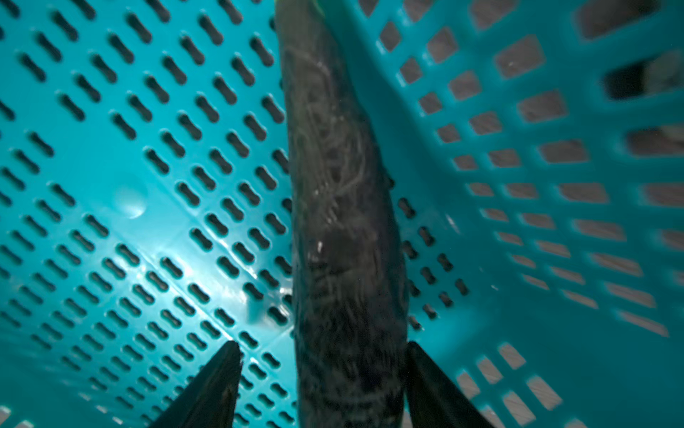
The lateral offset of the teal basket at (110, 148) from the gripper fingertips is 8.2 cm to the left.
According to the wrist camera, the teal basket at (110, 148) sits relative to the claw's center line at 6.9 cm up.
